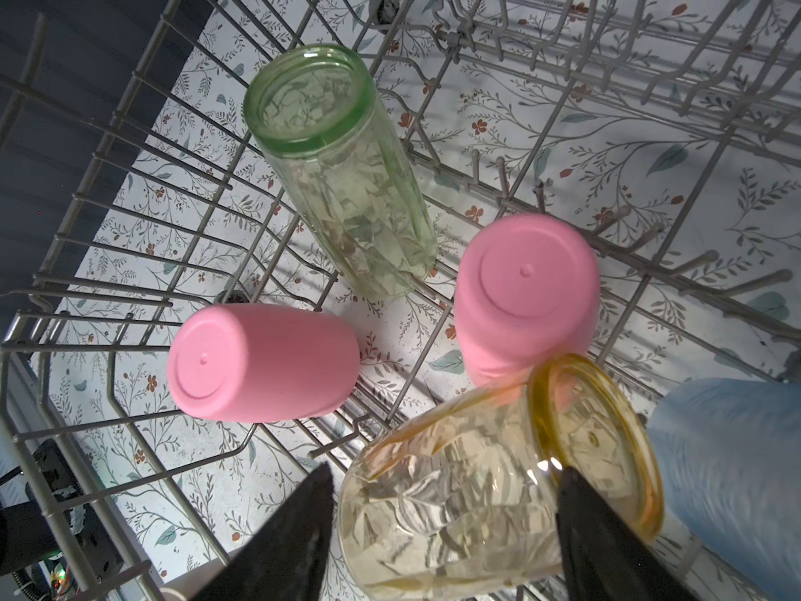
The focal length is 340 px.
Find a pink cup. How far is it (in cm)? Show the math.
Location: (261, 361)
Edge pixels: (263, 304), (263, 421)
Size in pixels = 421 − 304 = 117 px
True size ≈ 6.8 cm
Distance from the camera = focal length × true size / size in pixels = 340 × 6.8 / 117 = 19.8 cm
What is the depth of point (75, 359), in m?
0.460
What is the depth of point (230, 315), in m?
0.189
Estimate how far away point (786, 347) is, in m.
0.219
